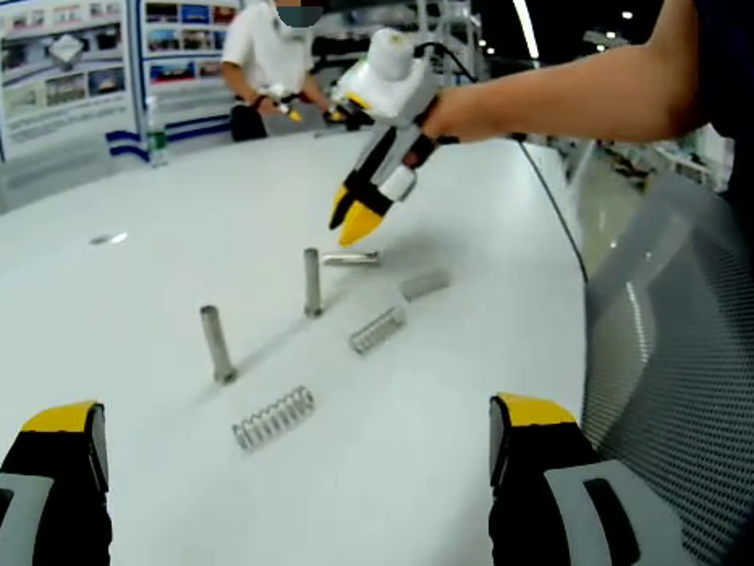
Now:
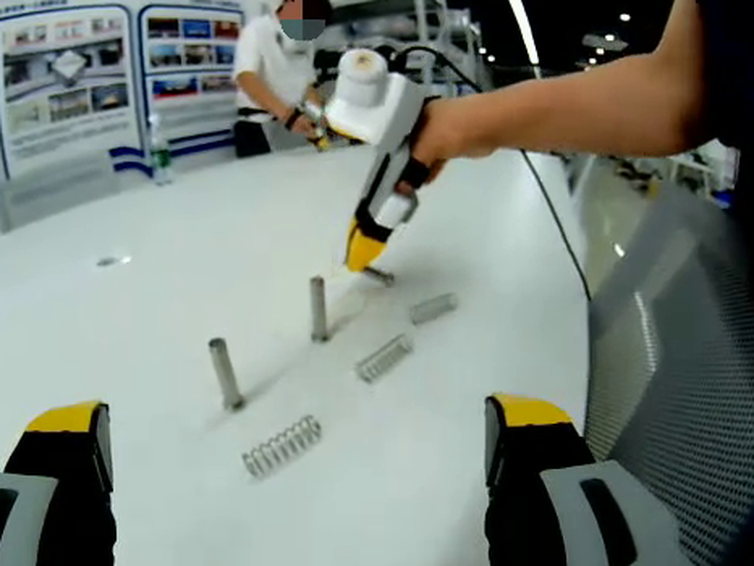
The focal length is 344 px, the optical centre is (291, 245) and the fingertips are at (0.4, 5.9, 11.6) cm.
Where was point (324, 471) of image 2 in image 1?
[317, 445]
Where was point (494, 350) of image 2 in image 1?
[489, 327]
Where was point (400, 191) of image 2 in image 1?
[407, 164]
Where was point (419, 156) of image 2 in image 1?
[428, 132]
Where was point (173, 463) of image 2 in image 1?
[163, 437]
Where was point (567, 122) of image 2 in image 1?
[567, 107]
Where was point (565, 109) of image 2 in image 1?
[566, 94]
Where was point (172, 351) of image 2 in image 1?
[163, 329]
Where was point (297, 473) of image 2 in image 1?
[289, 446]
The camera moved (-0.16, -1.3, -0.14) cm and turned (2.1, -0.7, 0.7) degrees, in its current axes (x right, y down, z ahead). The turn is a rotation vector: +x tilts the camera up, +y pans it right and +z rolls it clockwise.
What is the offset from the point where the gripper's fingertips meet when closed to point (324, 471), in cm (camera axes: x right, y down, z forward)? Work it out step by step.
Same point in image 1: (317, 445)
Lens distortion: too large to triangulate
Depth ≈ 16.7 cm
Right of the camera ≈ 1.9 cm
Down from the camera ≈ 13.1 cm
From the fingertips = (right, down, depth) − fingertips = (1.9, 13.1, 16.7) − (0.4, 5.9, 11.6) = (1.5, 7.2, 5.1) cm
Is that point where the fingertips would close? no
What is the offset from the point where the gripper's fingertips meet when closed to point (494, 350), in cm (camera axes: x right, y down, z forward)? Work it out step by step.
Same point in image 1: (489, 327)
Lens distortion: too large to triangulate
Depth ≈ 23.8 cm
Right of the camera ≈ 16.6 cm
Down from the camera ≈ 8.6 cm
From the fingertips = (right, down, depth) − fingertips = (16.6, 8.6, 23.8) − (0.4, 5.9, 11.6) = (16.2, 2.7, 12.2) cm
Is that point where the fingertips would close? no
